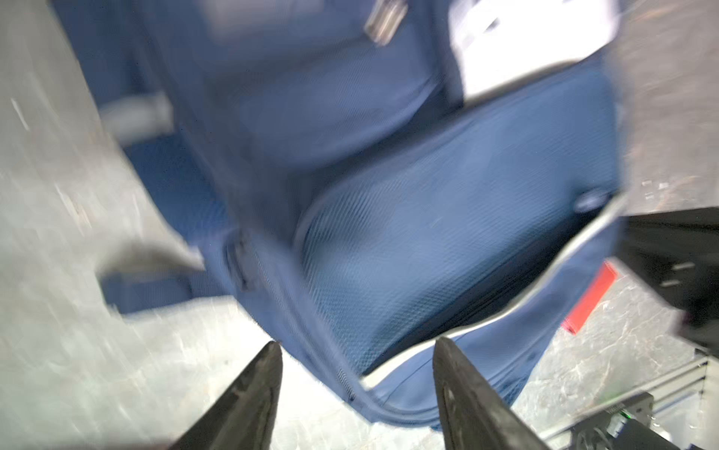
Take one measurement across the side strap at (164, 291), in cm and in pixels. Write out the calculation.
Actual size ≈ 2.4 cm
Opposite edges: (164, 272), (165, 306)
Size in pixels = √((165 - 164)² + (306 - 272)²) = 34 px
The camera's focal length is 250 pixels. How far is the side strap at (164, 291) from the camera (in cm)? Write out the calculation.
Depth = focal length × actual size / size in pixels = 250 × 2.4 / 34 = 17.6 cm
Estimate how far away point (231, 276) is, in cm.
16.4
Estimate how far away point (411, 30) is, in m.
0.14
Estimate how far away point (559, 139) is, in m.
0.16
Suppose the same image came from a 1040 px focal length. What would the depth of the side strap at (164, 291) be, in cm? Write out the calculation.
Depth = focal length × actual size / size in pixels = 1040 × 2.4 / 34 = 73.4 cm
